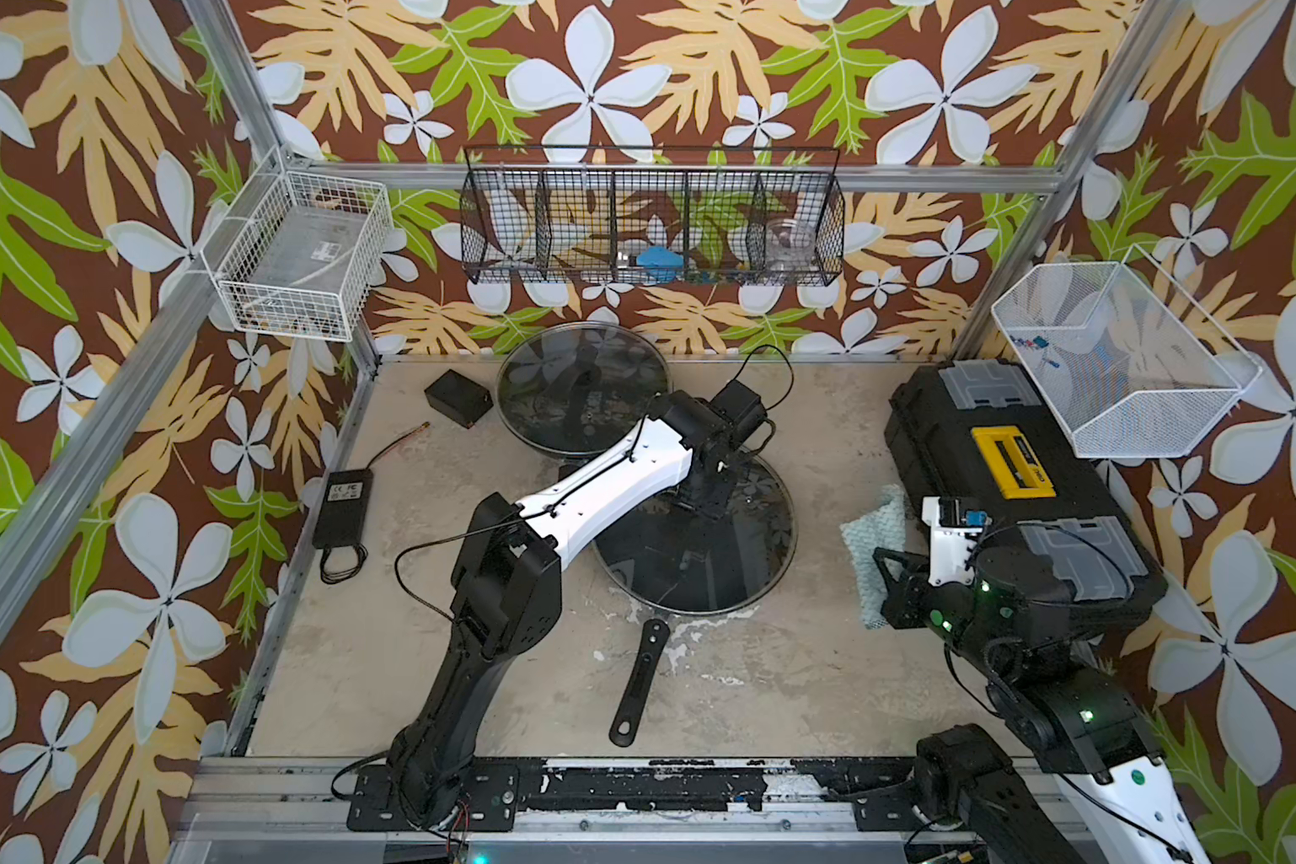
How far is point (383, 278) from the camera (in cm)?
112.0
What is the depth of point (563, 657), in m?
0.867
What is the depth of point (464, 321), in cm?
119.4
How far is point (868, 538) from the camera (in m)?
0.736
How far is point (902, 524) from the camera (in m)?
0.707
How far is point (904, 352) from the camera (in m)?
1.269
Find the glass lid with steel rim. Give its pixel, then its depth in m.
(684, 559), 0.942 m
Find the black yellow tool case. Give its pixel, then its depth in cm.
(981, 431), 89.7 cm
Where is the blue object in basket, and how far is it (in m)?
(662, 263), 0.959 m
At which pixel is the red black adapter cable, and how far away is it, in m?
(363, 563), 0.955 m
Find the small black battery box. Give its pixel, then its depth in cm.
(463, 401), 110.9 cm
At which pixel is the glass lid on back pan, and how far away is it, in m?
(567, 388), 0.954 m
